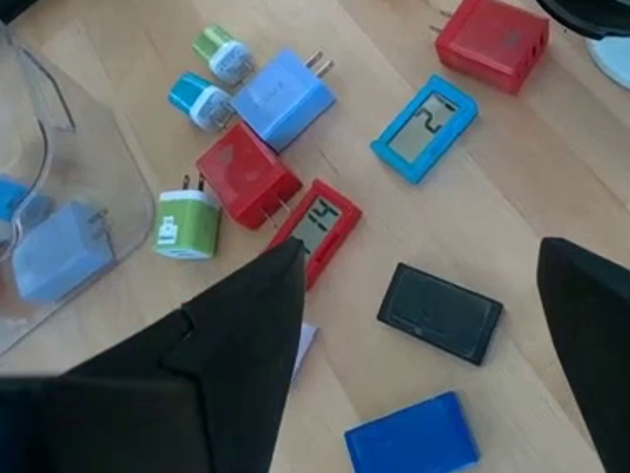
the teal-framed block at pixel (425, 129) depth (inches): 13.4
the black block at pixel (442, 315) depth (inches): 11.5
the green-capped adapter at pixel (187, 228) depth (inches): 13.6
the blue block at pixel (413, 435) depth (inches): 10.9
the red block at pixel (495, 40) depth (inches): 13.0
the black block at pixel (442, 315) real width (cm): 3.4
